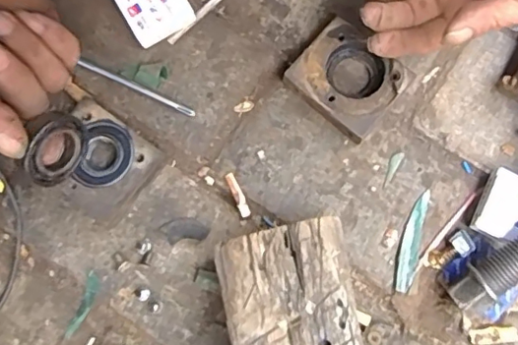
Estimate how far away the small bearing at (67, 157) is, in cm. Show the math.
Edge pixels: (50, 111), (50, 186)
Real size ~ 4.6 cm
Size in pixels = 186 - 111 = 75 px
Focal length ~ 560 px
Distance = focal length * real size / size in pixels = 560 * 4.6 / 75 = 34.3 cm
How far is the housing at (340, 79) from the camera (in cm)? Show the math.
Edge pixels: (306, 47), (385, 111)
Real size ~ 8.1 cm
Size in pixels = sqrt((385 - 306)**2 + (111 - 47)**2) = 102 px
Distance = focal length * real size / size in pixels = 560 * 8.1 / 102 = 44.5 cm
